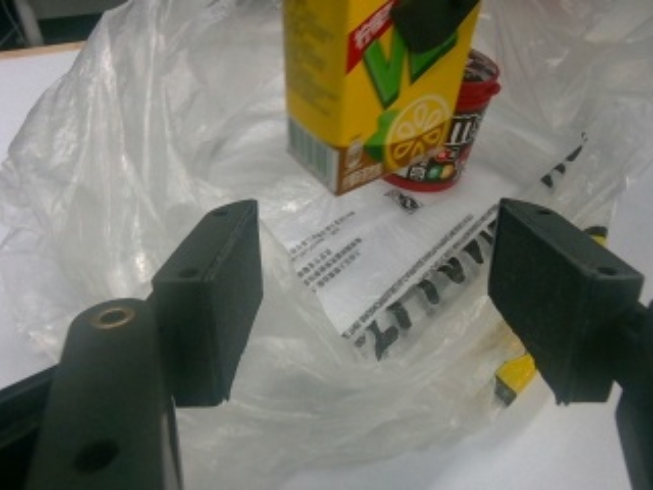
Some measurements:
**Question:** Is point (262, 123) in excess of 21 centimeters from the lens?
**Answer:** yes

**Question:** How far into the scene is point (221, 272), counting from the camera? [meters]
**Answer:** About 0.082 meters from the camera.

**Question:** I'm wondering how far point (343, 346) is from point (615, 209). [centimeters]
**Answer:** They're about 25.2 centimeters apart.

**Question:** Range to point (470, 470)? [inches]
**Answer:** The camera is 6.3 inches from point (470, 470).

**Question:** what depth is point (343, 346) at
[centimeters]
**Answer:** I'd say 14.4 centimeters.

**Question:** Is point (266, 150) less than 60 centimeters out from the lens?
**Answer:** yes

